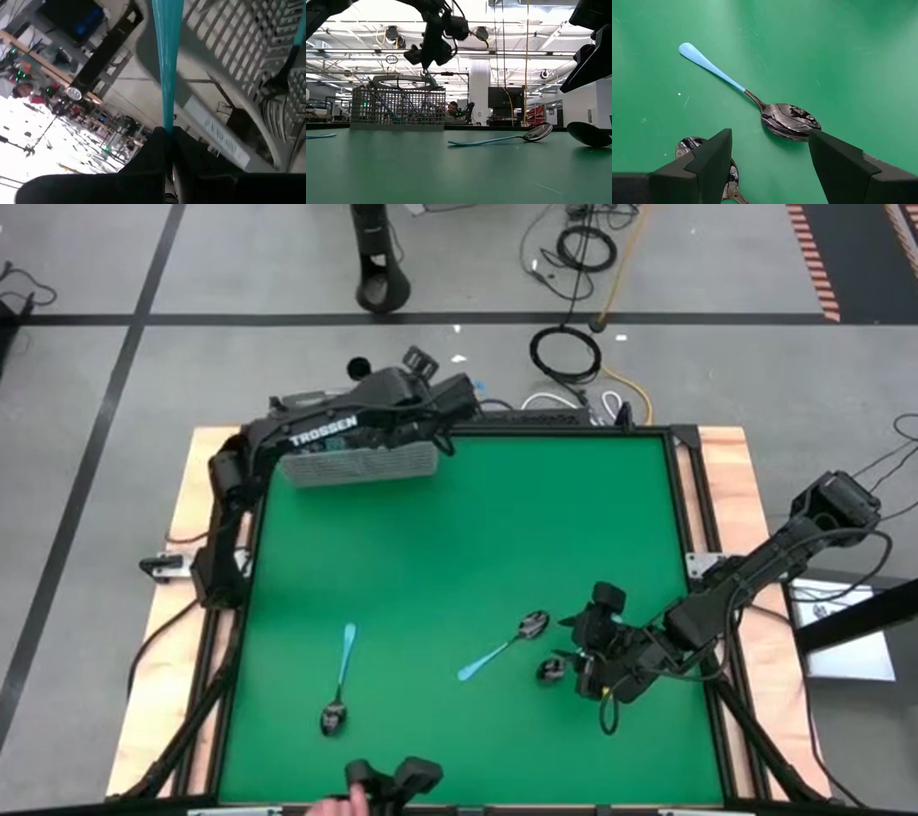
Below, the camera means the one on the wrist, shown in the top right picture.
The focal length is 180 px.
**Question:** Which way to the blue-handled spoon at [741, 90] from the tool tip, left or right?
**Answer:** Left.

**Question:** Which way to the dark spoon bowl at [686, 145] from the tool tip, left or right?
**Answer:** Left.

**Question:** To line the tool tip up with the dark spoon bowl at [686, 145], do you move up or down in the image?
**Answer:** Down.

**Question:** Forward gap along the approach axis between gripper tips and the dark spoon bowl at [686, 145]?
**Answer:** 0.034 m.

